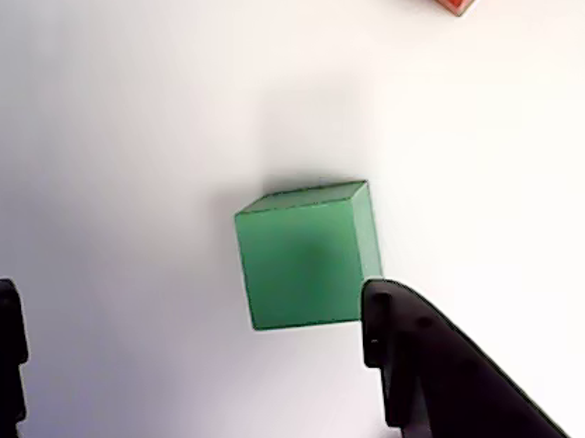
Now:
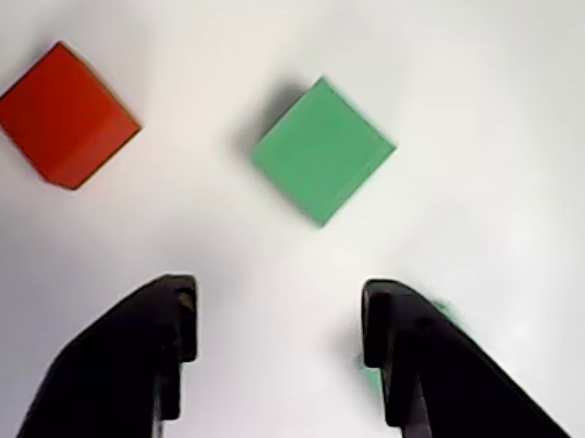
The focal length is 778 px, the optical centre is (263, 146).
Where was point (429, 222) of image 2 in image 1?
out of view
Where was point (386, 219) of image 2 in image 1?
out of view
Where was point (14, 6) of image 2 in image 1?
out of view
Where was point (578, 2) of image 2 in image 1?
out of view
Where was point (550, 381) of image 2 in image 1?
out of view
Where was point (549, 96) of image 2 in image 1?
out of view
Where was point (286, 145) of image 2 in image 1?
out of view
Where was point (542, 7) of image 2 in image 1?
out of view
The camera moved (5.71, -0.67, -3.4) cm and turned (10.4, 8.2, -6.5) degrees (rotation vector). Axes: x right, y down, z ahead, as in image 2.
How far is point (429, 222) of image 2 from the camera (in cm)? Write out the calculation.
In image 1: out of view, so can't triangulate
Estimated depth ≈ 16.7 cm
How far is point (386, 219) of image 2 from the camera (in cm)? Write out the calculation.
In image 1: out of view, so can't triangulate
Estimated depth ≈ 16.8 cm
